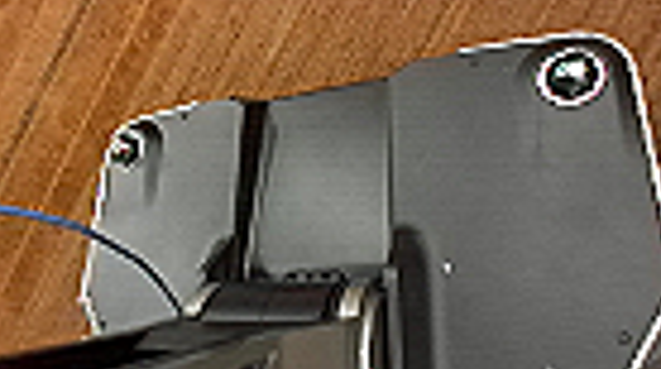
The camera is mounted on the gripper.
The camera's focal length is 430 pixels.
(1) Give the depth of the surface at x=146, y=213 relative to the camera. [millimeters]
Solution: 566mm.
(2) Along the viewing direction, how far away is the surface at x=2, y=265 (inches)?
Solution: 41.7in.
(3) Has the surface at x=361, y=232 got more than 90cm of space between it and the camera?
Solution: No.
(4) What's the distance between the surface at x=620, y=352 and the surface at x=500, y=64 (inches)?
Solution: 10.8in.
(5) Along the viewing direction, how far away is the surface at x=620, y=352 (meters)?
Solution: 0.332m.
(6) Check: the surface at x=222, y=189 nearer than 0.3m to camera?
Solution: No.
